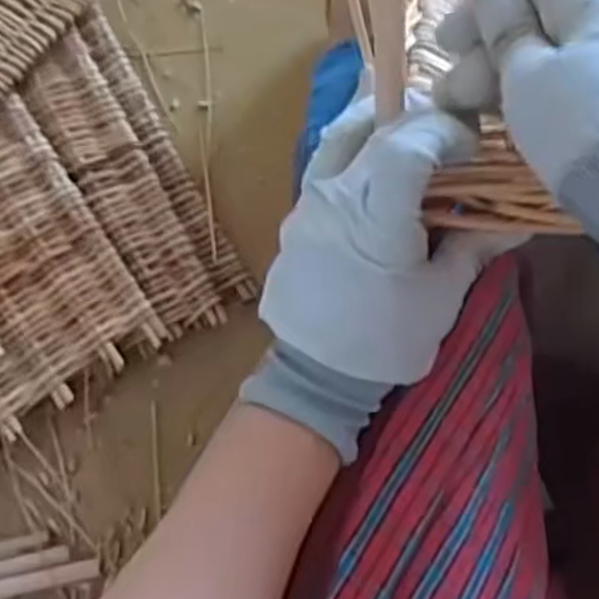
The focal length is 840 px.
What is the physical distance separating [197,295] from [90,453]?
17.4 cm

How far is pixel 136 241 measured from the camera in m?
0.801

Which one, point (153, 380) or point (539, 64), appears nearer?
point (539, 64)

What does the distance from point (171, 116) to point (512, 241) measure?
1.725ft

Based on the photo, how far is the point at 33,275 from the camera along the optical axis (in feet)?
2.543

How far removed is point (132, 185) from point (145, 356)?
16.4 centimetres

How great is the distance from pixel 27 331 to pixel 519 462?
49.6cm

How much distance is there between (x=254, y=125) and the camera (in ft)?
2.777

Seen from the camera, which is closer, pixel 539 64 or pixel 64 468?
pixel 539 64

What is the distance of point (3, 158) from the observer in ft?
2.596

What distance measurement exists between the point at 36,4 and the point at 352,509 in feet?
2.097

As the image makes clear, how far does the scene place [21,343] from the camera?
30.28 inches

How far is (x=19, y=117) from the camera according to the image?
0.799 metres

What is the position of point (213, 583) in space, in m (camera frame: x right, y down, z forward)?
(-0.035, 0.116, 0.364)

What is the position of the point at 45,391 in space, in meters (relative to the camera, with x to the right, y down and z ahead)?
(-0.224, 0.078, 0.770)

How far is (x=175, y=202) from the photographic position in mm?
815

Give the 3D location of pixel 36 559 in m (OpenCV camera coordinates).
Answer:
(-0.228, 0.223, 0.773)

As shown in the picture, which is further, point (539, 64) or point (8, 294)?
point (8, 294)

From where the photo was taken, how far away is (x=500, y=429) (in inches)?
16.35

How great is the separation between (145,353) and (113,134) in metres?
0.215

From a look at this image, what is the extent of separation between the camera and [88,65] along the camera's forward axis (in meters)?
0.829
